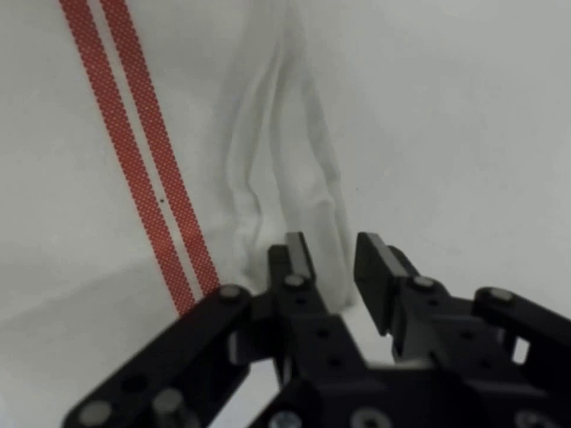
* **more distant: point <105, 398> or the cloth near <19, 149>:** cloth near <19, 149>
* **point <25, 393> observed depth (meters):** 0.206
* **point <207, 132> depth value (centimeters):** 19.6
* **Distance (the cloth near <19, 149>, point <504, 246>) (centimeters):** 32.0
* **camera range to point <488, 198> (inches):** 12.3
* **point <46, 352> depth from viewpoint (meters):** 0.204
